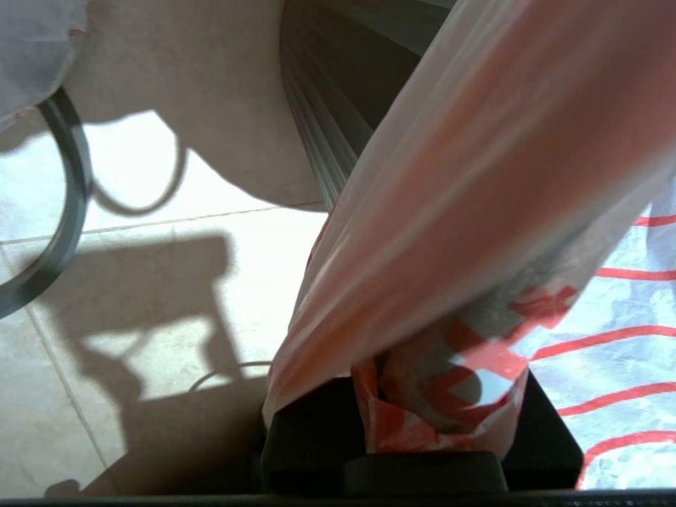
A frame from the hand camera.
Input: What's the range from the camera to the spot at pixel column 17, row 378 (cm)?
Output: 39.4 cm
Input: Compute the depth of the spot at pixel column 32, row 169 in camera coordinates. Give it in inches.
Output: 12.0 in
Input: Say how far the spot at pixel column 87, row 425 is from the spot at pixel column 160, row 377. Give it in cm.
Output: 9.2 cm
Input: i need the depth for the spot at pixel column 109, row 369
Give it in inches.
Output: 16.6 in
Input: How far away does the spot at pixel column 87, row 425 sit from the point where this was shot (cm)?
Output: 45.5 cm
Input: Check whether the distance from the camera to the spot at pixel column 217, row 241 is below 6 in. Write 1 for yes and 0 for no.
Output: 0
